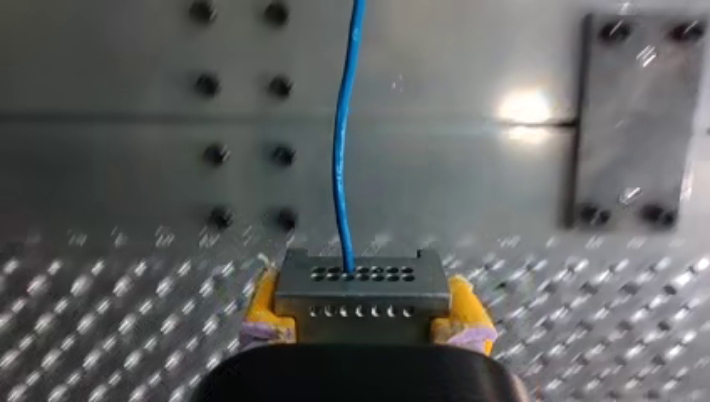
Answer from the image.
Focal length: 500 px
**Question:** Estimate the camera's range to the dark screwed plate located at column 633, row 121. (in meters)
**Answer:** 0.220 m.

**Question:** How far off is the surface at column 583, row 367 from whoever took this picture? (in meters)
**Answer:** It's about 0.254 m away.

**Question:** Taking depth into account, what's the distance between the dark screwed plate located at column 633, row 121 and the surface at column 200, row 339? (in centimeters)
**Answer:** About 22.2 cm, straight-line.

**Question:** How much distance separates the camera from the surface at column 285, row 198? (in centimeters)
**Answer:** It's about 22.9 cm away.

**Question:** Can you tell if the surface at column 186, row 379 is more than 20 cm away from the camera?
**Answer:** Yep.

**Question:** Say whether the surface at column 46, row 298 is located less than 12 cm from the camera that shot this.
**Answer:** Nope.

